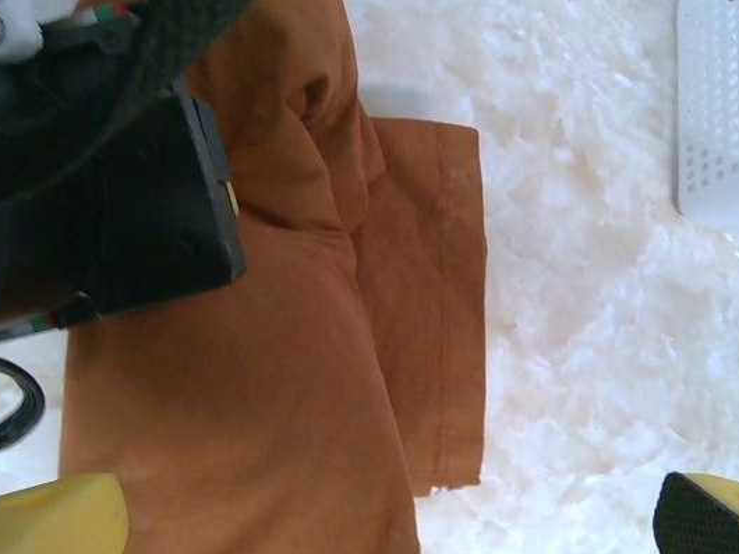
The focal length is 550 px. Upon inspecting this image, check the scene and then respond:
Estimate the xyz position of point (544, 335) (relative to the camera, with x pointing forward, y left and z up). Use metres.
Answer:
(0.345, -0.112, -0.037)

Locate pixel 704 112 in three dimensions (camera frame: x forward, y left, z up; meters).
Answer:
(0.387, -0.242, 0.119)

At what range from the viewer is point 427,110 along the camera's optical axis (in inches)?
13.17

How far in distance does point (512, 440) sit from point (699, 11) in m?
0.354

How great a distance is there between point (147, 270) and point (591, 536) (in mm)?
331

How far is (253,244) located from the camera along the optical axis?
0.185 meters

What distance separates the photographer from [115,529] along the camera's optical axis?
3.62 inches

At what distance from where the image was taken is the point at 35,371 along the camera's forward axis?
235 millimetres

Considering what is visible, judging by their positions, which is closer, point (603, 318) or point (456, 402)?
point (456, 402)

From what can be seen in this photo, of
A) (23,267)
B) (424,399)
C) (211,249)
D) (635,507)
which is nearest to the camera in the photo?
(23,267)

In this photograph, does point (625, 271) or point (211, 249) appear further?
point (625, 271)

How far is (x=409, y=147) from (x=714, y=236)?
286mm

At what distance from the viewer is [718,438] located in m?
0.397

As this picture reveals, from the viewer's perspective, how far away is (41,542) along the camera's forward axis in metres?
0.073

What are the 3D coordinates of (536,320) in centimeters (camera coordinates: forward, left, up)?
(34.5, -10.6, -2.8)

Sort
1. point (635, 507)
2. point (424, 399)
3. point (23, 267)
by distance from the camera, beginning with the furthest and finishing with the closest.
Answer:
point (635, 507)
point (424, 399)
point (23, 267)

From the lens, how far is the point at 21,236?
0.097 metres

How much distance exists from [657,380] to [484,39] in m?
0.264

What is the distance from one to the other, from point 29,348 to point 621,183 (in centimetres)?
37.6

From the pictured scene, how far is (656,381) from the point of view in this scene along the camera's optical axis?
1.243 feet

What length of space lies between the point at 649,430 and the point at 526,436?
108 mm

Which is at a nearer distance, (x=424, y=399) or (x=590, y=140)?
(x=424, y=399)

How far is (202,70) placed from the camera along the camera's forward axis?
188 millimetres
